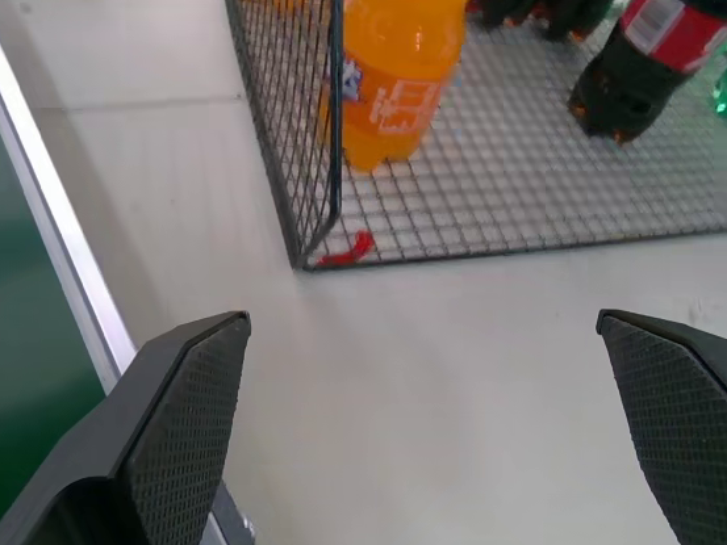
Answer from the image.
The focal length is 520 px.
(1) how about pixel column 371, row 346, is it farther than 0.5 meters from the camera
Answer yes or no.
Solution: No
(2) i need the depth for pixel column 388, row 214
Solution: 0.269 meters
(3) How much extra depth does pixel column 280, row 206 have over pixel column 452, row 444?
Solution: 0.045 meters
